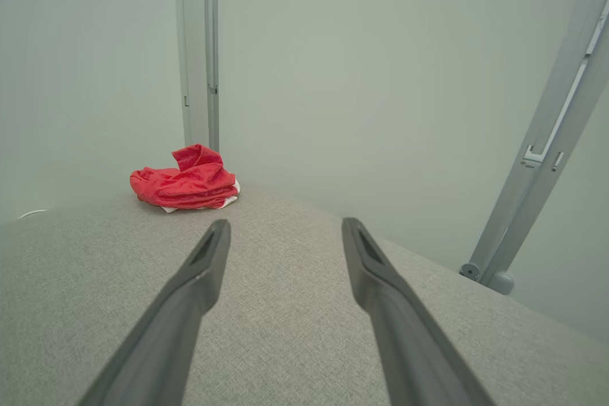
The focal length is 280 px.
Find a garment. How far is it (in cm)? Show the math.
Location: (185, 182)
Endpoints: (150, 204), (223, 167)
Apparent size = √((223 - 150)² + (204 - 167)²) = 82 px
Actual size ≈ 12.3 cm
Depth = focal length · actual size / apparent size = 280 · 12.3 / 82 = 42.0 cm
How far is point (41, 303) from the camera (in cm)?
25.6
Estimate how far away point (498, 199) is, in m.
0.492
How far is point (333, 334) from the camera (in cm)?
24.6
